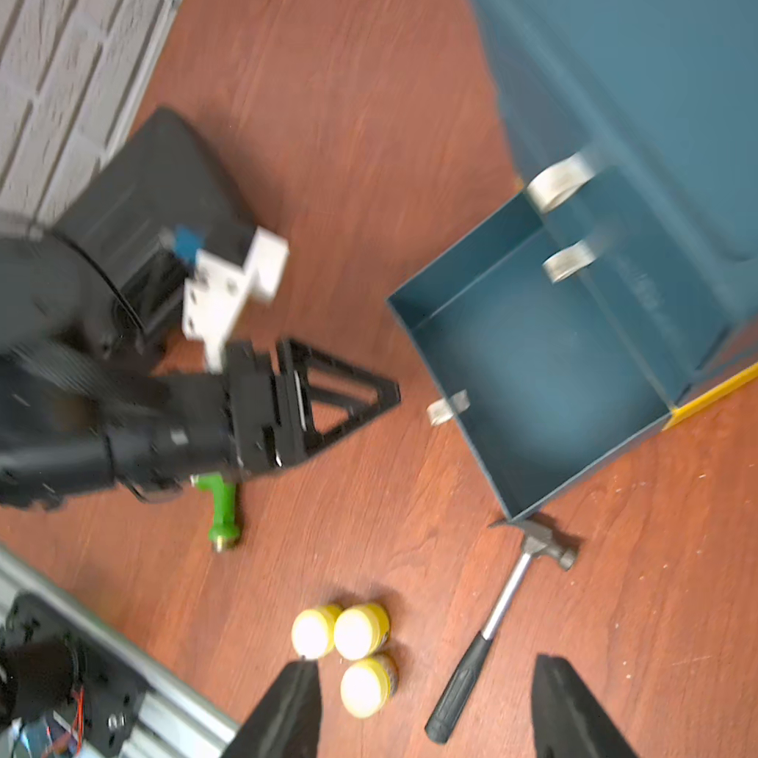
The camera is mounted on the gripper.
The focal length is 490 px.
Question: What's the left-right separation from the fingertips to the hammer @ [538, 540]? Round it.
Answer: 0.08 m right to line up with the hammer @ [538, 540].

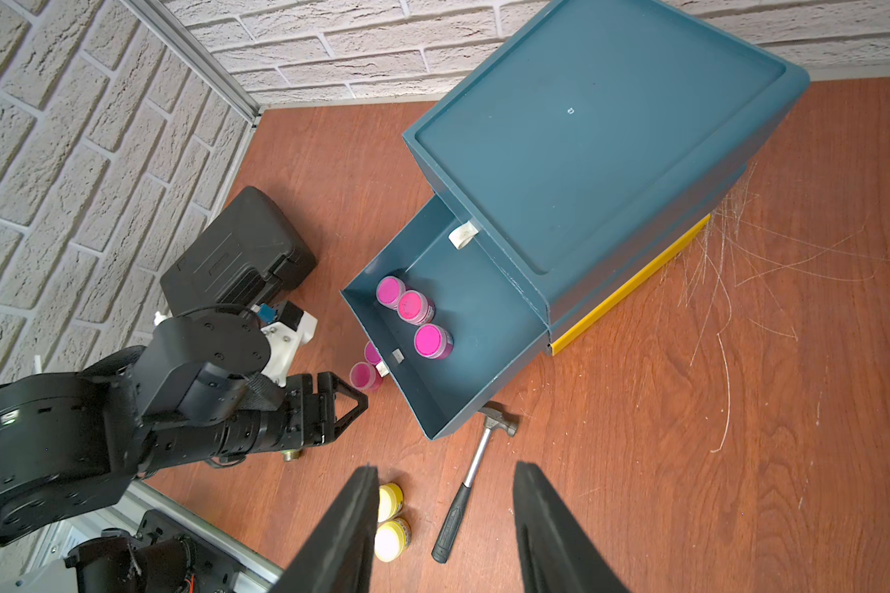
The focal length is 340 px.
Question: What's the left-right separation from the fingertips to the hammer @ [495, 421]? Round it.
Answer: 0.05 m right to line up with the hammer @ [495, 421].

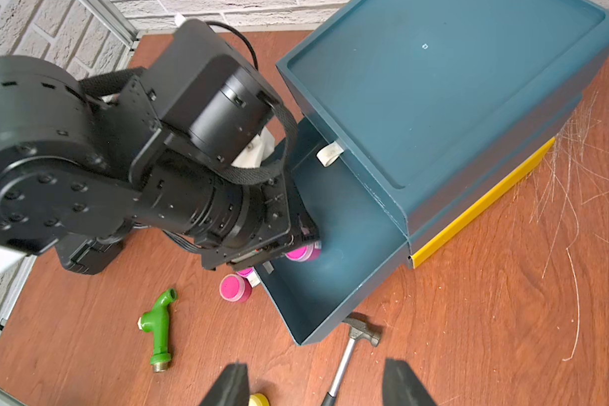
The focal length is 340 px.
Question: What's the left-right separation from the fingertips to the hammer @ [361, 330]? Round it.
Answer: 0.05 m right to line up with the hammer @ [361, 330].

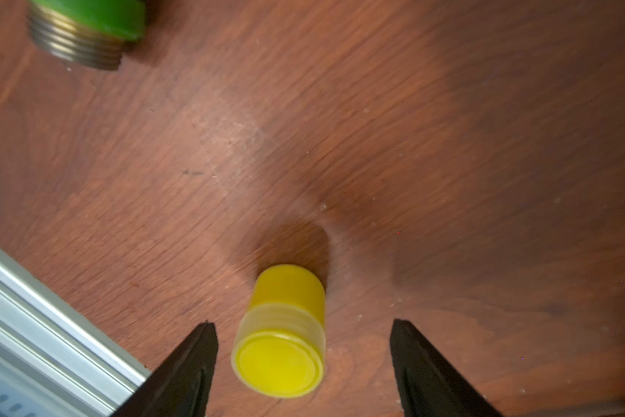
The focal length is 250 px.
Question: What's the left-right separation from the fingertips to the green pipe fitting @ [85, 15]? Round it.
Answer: 0.05 m left to line up with the green pipe fitting @ [85, 15].

